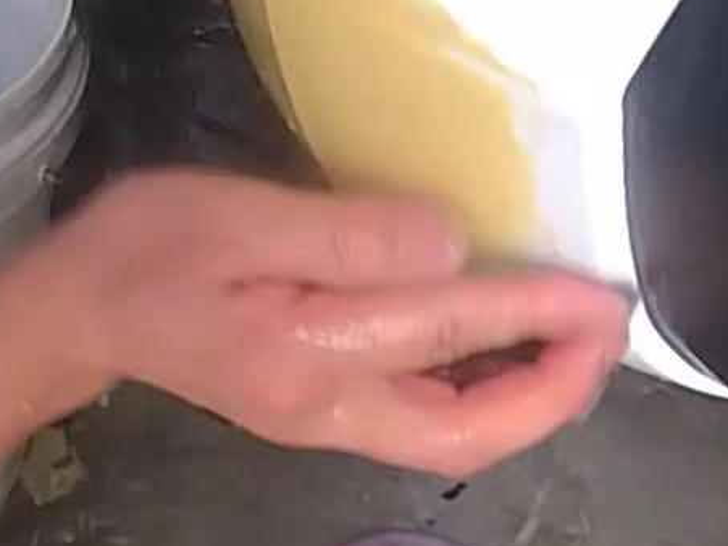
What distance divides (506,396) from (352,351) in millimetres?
41

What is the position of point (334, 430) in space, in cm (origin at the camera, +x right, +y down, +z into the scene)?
(-0.9, 4.2, 27.8)

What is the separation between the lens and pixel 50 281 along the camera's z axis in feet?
0.923

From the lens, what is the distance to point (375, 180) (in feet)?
0.922

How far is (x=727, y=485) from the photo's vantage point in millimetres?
820

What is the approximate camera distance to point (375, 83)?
0.260 meters

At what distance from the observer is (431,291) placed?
266mm

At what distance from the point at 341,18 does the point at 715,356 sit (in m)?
0.124

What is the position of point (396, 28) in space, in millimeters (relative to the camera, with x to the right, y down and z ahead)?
(6, -57, 244)

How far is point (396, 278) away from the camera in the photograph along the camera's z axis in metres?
0.265

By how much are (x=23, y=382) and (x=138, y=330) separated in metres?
0.047

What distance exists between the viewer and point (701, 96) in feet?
0.733

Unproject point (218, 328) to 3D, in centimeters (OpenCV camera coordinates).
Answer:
(-3.8, 1.4, 26.4)

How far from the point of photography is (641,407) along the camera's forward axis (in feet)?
2.801

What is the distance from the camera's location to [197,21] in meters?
0.424

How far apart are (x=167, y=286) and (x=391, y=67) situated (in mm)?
79
